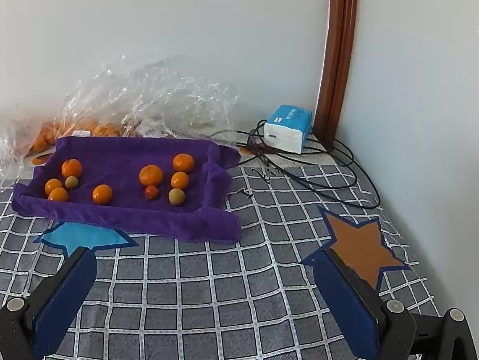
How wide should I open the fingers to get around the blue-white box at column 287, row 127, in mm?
Roughly 96 mm.
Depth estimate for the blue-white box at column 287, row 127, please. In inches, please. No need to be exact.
Roughly 21 in.
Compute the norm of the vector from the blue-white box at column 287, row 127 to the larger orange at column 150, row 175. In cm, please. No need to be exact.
Roughly 30 cm.
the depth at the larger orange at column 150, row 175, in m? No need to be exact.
Roughly 0.43 m.
